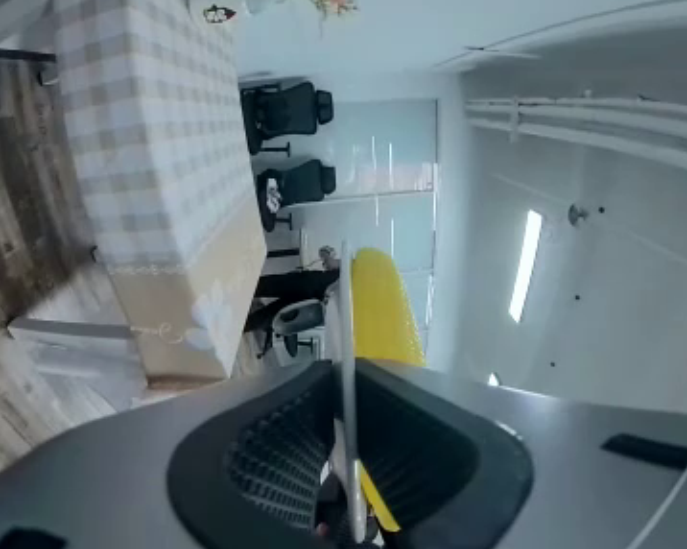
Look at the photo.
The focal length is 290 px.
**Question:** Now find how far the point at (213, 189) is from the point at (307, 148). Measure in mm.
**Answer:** 2590 millimeters

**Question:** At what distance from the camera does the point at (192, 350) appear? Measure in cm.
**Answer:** 58 centimeters

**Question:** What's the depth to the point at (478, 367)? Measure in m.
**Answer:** 4.73 meters

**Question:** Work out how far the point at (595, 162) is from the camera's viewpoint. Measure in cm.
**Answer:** 211 centimeters

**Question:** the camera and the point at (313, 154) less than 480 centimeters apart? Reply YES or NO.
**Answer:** YES

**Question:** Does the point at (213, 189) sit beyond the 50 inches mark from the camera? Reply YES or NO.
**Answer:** NO

